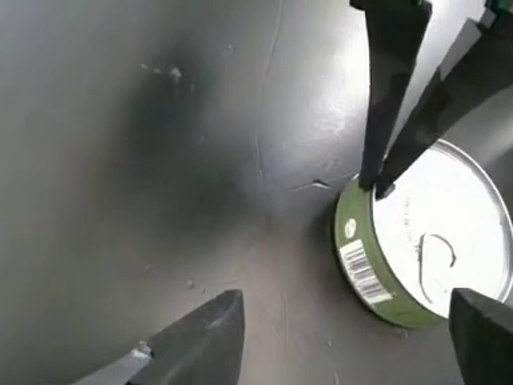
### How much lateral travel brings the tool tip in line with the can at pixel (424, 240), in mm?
44 mm right

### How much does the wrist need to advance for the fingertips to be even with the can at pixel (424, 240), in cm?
About 8.0 cm

